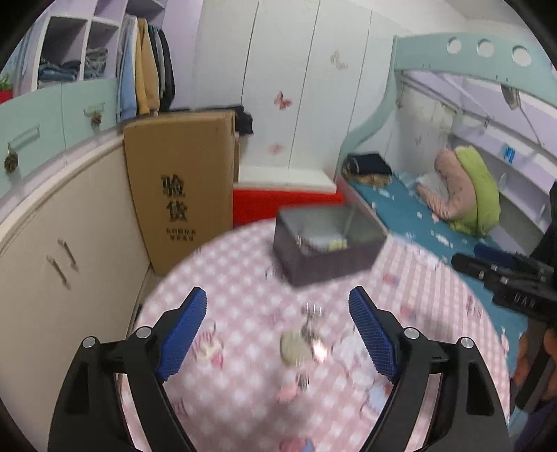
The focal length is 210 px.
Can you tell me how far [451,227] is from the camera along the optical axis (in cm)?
112.9

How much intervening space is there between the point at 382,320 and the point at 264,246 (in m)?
0.28

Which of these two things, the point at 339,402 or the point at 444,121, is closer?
the point at 339,402

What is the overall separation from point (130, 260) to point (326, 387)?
3.225 ft

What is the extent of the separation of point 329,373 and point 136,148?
0.92 metres

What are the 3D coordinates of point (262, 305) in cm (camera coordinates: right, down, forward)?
(-2.1, 9.0, 25.6)

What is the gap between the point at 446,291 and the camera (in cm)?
29.5

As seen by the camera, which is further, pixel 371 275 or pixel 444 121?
pixel 444 121

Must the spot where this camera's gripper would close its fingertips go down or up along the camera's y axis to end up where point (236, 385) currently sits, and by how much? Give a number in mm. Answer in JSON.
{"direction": "down", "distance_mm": 116}

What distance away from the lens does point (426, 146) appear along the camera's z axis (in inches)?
60.46

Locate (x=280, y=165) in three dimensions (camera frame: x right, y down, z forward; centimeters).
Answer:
(0.3, -51.2, 156.9)

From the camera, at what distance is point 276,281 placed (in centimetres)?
29.0

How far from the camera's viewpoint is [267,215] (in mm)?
1384

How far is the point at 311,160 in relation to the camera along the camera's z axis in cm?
157.5

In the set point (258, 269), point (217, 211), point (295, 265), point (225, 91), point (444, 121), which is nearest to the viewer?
point (295, 265)

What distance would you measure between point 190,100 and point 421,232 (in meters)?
1.63

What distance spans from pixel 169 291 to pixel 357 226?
30.8cm

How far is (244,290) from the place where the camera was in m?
0.27

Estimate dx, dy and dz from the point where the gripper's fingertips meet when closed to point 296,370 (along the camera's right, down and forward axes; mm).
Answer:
(17, 109, 61)

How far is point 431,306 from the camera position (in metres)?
0.27

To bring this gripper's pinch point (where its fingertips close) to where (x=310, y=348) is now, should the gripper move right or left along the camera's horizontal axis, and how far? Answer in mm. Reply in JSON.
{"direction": "right", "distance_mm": 34}

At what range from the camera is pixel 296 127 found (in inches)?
55.21

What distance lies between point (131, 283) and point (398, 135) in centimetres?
210.0

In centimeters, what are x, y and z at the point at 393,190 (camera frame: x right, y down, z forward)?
(83.9, -31.8, 141.9)

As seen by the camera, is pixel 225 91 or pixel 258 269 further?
pixel 225 91

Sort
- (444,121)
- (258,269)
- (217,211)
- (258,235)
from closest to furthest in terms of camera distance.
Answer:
1. (258,269)
2. (258,235)
3. (217,211)
4. (444,121)

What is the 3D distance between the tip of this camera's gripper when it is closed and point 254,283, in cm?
15.9
